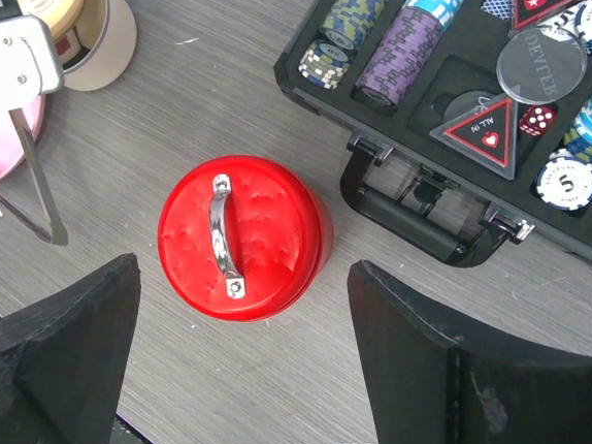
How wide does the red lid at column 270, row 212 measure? 0.105m
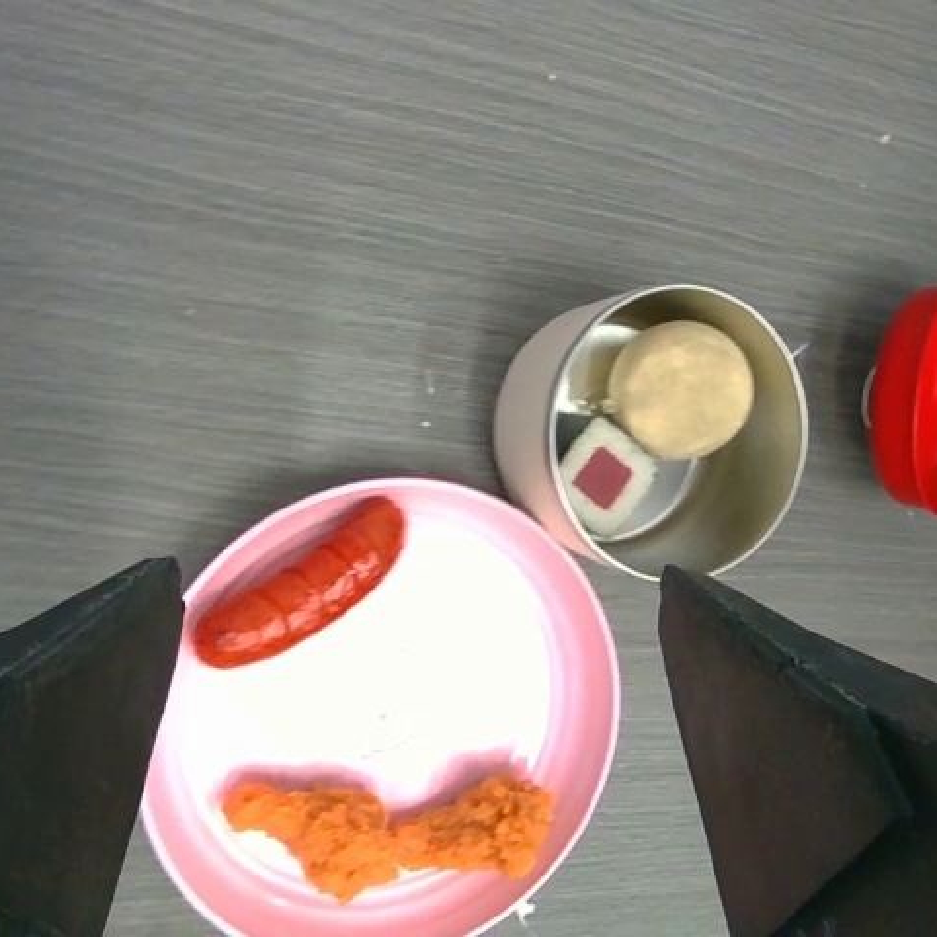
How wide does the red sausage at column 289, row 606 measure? 0.027m
